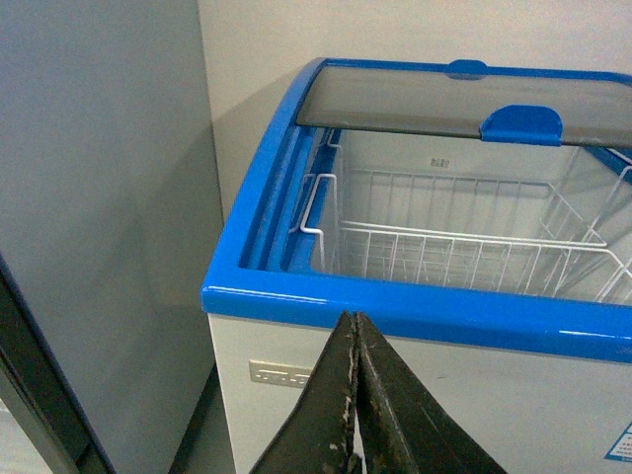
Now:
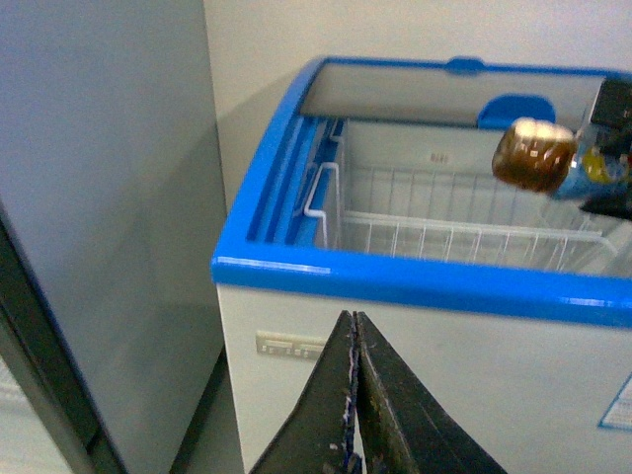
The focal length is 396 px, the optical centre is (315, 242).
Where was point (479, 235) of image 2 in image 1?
[480, 245]
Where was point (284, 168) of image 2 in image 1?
[280, 183]
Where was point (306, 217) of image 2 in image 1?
[303, 233]
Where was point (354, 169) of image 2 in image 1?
[352, 173]
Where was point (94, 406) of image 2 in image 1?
[86, 420]
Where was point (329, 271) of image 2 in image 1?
[324, 302]
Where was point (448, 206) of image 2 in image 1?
[449, 212]
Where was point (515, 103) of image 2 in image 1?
[521, 114]
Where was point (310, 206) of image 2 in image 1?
[306, 223]
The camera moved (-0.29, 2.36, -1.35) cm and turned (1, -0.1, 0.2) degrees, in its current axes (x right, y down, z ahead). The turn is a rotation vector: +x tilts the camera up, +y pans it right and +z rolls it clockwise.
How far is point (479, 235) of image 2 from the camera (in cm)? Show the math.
Match in image 1: (480, 245)
Lens distortion: small
With the camera's turn undone = (480, 245) rotated by (-1, 0.1, -0.2) degrees = (481, 251)
Parallax in y = 251 − 235 = 16 px
Pixels from centre = 251 − 242 = 9 px
Depth = (focal length × move down − pixels from centre × move ahead) / parallax = (396 × 2.36 − 9 × (-1.35)) / 16 = (934.56 − (-12.15)) / 16 = 946.71 / 16 = 59.2 cm
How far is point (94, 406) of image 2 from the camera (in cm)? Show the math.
Match in image 1: (86, 420)
Lens distortion: small
With the camera's turn undone = (86, 420) rotated by (-1, 0.1, -0.2) degrees = (86, 429)
Parallax in y = 429 − 406 = 23 px
Pixels from centre = 429 − 242 = 187 px
Depth = (focal length × move down − pixels from centre × move ahead) / parallax = (396 × 2.36 − 187 × (-1.35)) / 23 = (934.56 − (-252.45)) / 23 = 1187.01 / 23 = 51.6 cm
